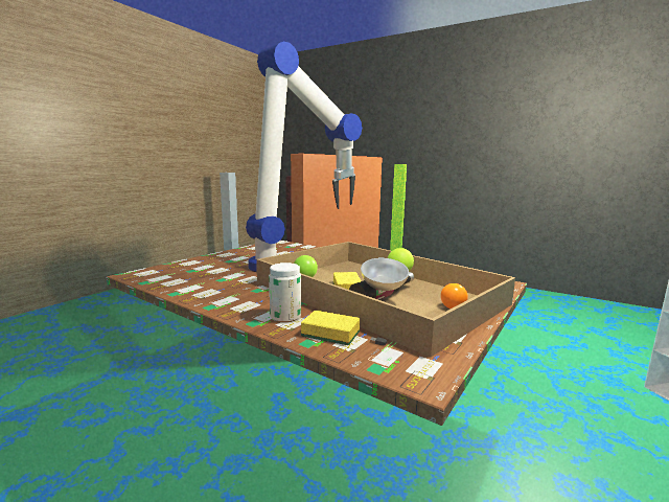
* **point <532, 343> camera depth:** 249.7 cm
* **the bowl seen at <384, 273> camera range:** 96.9 cm
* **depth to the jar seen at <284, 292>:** 81.9 cm
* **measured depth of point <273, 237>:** 121.5 cm
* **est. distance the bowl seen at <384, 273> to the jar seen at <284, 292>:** 28.7 cm
